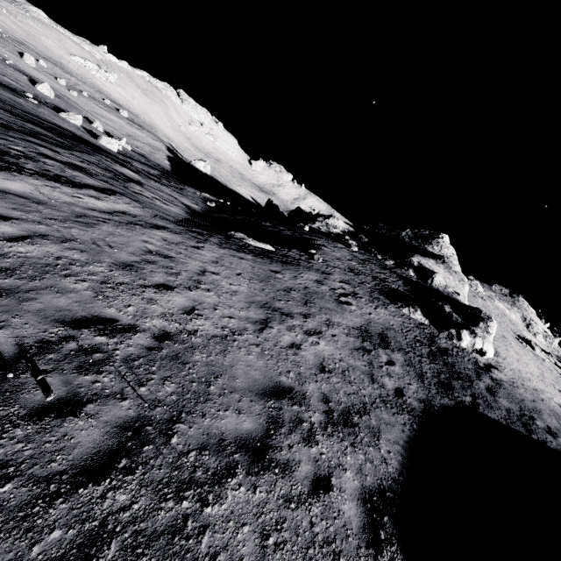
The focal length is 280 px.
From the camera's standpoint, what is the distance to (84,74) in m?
73.0

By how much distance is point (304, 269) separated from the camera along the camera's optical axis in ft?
55.4

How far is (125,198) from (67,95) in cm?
5060

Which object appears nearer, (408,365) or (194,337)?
(194,337)

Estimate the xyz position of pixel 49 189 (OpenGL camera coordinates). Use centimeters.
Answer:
(-773, 303, -938)

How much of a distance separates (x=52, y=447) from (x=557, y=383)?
3593 centimetres

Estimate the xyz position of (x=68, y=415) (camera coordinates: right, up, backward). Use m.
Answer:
(-2.89, -1.84, -3.83)

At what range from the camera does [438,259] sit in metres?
37.8

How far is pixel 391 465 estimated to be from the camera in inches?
239

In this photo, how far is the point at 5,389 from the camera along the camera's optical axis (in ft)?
12.3

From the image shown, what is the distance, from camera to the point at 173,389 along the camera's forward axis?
16.4 feet

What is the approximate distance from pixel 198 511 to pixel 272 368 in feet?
11.9

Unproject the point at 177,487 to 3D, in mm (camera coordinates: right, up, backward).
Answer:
(-1334, -2685, -3633)

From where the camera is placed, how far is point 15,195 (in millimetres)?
8133

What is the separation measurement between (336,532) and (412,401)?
21.2 feet

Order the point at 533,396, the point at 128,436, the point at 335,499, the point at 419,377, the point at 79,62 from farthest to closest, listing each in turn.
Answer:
the point at 79,62 > the point at 533,396 > the point at 419,377 > the point at 335,499 > the point at 128,436

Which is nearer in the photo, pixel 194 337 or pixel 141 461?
pixel 141 461

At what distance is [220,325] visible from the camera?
24.6 ft

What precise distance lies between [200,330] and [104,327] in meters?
2.05

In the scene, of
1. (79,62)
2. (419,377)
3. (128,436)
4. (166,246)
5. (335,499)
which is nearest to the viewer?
(128,436)

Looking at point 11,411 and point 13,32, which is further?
point 13,32

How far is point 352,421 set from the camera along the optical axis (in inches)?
267

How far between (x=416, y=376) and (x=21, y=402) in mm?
11996
